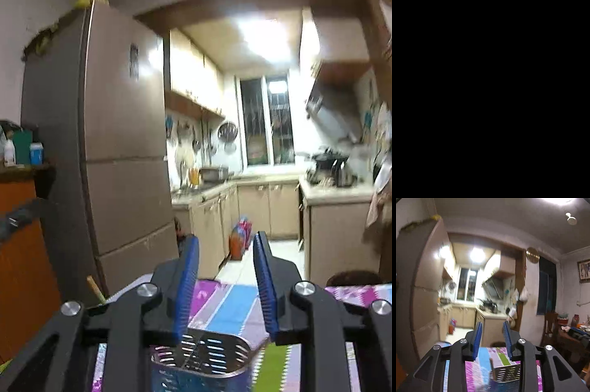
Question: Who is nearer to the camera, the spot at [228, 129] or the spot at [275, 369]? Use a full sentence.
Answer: Between the spot at [228, 129] and the spot at [275, 369], the one that comes first in depth is the spot at [275, 369].

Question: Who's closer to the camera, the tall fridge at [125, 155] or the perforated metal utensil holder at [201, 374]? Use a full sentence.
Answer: Looking at the tall fridge at [125, 155] and the perforated metal utensil holder at [201, 374], the camera sits closer to the perforated metal utensil holder.

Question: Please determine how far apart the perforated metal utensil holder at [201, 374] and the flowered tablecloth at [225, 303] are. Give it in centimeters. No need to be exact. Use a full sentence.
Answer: The perforated metal utensil holder at [201, 374] and the flowered tablecloth at [225, 303] are 37 centimeters apart.

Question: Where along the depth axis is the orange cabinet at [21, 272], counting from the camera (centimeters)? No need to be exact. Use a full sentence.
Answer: Relative to the camera, the orange cabinet at [21, 272] sits at a depth of 79 centimeters.

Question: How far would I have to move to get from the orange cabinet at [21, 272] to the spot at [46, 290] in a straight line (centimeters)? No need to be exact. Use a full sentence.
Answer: Going straight from the orange cabinet at [21, 272] to the spot at [46, 290] covers 15 centimeters.

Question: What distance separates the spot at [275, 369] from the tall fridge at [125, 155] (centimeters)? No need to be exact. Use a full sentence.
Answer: Between the spot at [275, 369] and the tall fridge at [125, 155], the distance is 95 centimeters.

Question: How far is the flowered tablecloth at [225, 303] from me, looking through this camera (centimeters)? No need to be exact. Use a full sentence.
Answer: Along the camera's viewing axis, the flowered tablecloth at [225, 303] is 58 centimeters out.

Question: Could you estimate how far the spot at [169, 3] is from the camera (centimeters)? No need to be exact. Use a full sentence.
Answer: In camera coordinates, the spot at [169, 3] has a depth of 134 centimeters.

